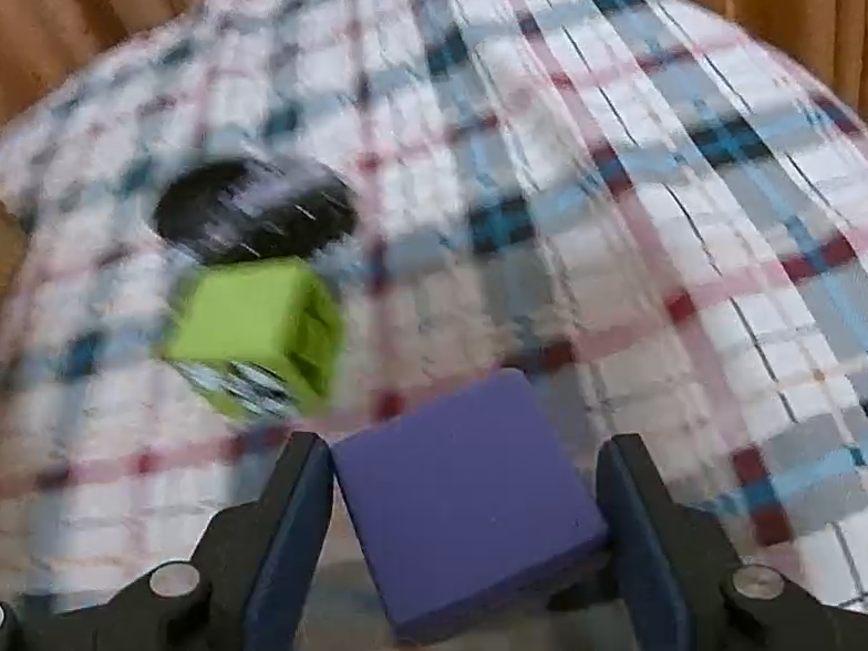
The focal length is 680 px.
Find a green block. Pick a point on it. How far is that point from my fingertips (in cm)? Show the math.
Where the fingertips would meet: pixel (466, 461), depth ≈ 12.9 cm
Green block: pixel (259, 332), depth ≈ 16.9 cm
Ahead = object depth - fingertip depth = 16.9 - 12.9 = 4.0 cm
Right of the fingertips ≈ -5.3 cm
Down from the fingertips ≈ -2.1 cm
Straight-line distance = sqrt(ahead^2 + right^2 + down^2) = sqrt(4.0^2 + (-5.3)^2 + (-2.1)^2) = 7.0 cm
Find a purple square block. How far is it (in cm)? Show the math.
Pixel: (474, 513)
Edge pixels: (363, 551), (570, 461)
Apparent size = sqrt((570 - 363)^2 + (551 - 461)^2) = 226 px
Real size ≈ 3.6 cm
Distance from the camera = focal length * real size / apparent size = 680 * 3.6 / 226 = 10.8 cm
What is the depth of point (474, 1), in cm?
30.5
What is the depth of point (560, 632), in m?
0.125
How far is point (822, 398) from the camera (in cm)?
13.7
